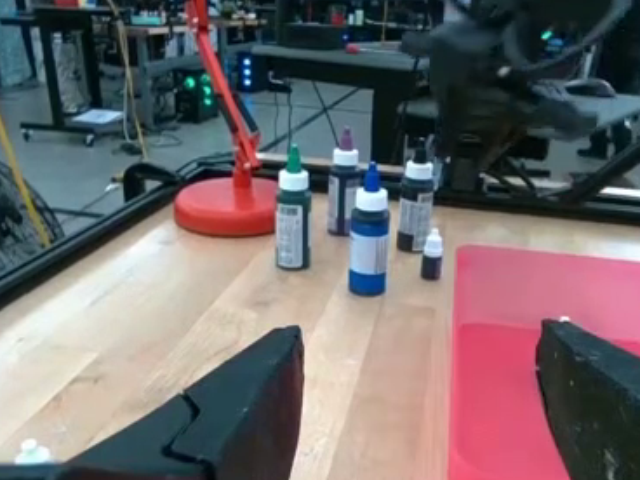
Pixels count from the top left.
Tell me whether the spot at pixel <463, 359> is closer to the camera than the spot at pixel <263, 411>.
No.
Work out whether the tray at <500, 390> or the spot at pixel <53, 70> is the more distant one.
The spot at pixel <53, 70>.
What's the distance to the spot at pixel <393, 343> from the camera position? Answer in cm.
44.8 centimetres.
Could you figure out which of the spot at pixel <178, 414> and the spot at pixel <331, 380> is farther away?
The spot at pixel <331, 380>.
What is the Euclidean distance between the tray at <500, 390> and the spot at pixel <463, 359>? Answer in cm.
4.2 centimetres.
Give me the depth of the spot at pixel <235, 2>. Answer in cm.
422.4 centimetres.
